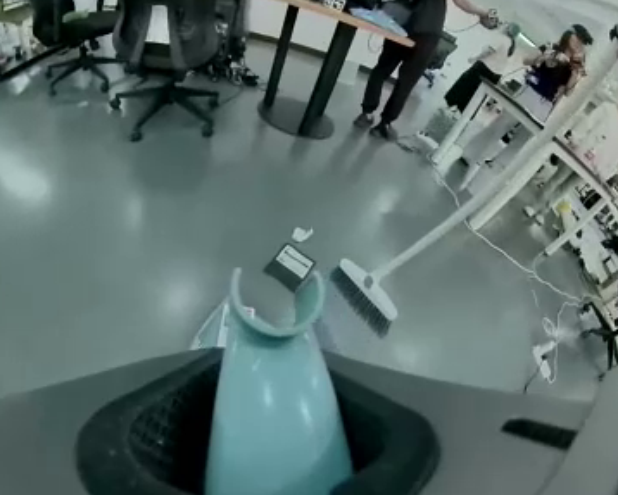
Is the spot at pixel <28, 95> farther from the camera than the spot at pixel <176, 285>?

Yep.

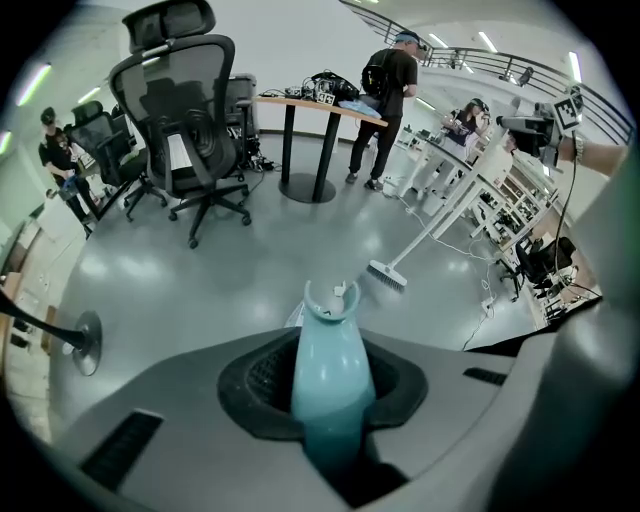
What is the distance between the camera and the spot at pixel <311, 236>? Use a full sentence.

The estimated depth of the spot at pixel <311, 236> from the camera is 110.3 cm.

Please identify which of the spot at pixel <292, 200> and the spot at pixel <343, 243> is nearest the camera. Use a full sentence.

From the camera's viewpoint, the closer of the spot at pixel <292, 200> and the spot at pixel <343, 243> is the spot at pixel <343, 243>.

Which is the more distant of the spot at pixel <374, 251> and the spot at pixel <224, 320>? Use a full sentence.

Seen from the camera, of the spot at pixel <374, 251> and the spot at pixel <224, 320> the further one is the spot at pixel <374, 251>.

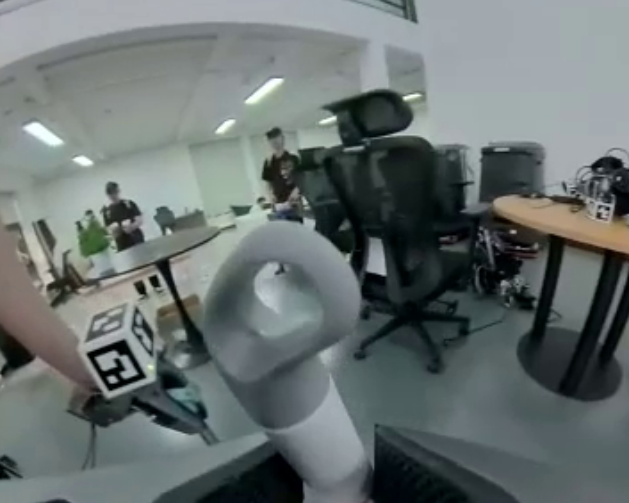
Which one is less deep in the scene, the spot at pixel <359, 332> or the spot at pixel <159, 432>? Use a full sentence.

Between the spot at pixel <359, 332> and the spot at pixel <159, 432>, the one that comes first in depth is the spot at pixel <159, 432>.

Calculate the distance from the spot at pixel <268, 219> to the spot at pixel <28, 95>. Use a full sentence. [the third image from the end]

A straight line from the spot at pixel <268, 219> to the spot at pixel <28, 95> would be 200.5 cm long.

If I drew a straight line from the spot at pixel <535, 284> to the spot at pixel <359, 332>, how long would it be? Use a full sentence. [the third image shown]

Measured point to point, the spot at pixel <535, 284> and the spot at pixel <359, 332> are 154.3 cm apart.

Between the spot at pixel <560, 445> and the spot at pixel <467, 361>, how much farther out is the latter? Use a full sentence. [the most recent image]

The camera's distance to the spot at pixel <467, 361> is greater than its distance to the spot at pixel <560, 445> by 57.3 cm.

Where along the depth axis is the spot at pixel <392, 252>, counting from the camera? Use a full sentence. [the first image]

The distance from the camera to the spot at pixel <392, 252> comes out to 131.7 cm.

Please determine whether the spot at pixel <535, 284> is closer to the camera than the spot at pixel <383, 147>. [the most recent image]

Nope.

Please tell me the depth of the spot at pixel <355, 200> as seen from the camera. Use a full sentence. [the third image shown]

From the lens, the spot at pixel <355, 200> is about 120.6 cm away.

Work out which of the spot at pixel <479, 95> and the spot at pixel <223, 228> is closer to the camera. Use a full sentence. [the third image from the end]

Comparing the spot at pixel <479, 95> with the spot at pixel <223, 228>, the nearer to the camera is the spot at pixel <223, 228>.

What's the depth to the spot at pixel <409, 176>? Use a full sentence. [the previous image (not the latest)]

The camera is separated from the spot at pixel <409, 176> by 162.8 cm.

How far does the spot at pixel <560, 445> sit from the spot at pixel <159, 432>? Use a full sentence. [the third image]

Going straight from the spot at pixel <159, 432> to the spot at pixel <560, 445> covers 180.7 cm.

